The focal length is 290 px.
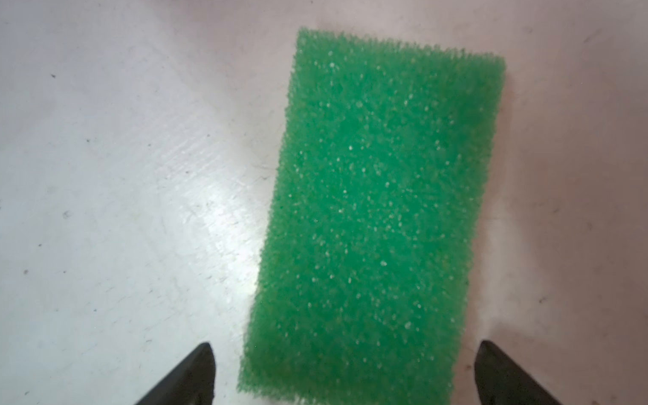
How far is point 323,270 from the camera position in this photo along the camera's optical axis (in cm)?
11.1

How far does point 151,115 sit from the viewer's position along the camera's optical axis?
0.125 m

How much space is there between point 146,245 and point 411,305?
109 mm

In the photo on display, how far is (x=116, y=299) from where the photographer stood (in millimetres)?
127

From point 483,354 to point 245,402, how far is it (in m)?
0.093

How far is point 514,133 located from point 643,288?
0.228ft

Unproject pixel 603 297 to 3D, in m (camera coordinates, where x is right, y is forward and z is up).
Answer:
(0.102, 0.099, -0.033)

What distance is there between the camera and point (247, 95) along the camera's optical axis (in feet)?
0.389

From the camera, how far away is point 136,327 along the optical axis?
12.6 centimetres

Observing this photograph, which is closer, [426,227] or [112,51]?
[426,227]

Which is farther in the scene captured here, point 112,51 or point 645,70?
point 112,51

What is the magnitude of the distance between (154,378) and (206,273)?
0.046m

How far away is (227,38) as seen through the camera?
12.0 centimetres

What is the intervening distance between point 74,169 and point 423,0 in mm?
159

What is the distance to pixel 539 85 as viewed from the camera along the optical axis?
10.2 centimetres

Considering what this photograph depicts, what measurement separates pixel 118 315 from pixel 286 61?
0.121 meters

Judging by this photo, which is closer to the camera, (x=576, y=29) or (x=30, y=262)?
(x=576, y=29)

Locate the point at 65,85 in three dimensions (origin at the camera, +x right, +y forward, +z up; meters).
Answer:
(-0.112, 0.131, 0.048)

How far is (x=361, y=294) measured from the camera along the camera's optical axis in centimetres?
10.9

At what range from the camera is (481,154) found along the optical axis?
4.08 inches

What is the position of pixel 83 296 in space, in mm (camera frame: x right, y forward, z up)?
(-101, 129, -37)
